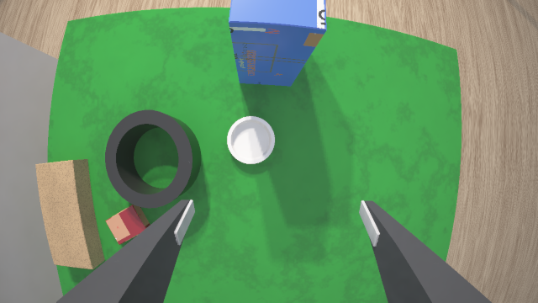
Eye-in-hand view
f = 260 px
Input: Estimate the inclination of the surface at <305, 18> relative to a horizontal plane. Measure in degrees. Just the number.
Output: 0
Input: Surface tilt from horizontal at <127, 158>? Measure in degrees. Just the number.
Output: 90
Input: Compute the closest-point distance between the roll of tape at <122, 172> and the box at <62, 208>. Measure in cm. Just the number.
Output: 6.0
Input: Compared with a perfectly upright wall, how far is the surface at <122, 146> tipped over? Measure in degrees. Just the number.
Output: 1
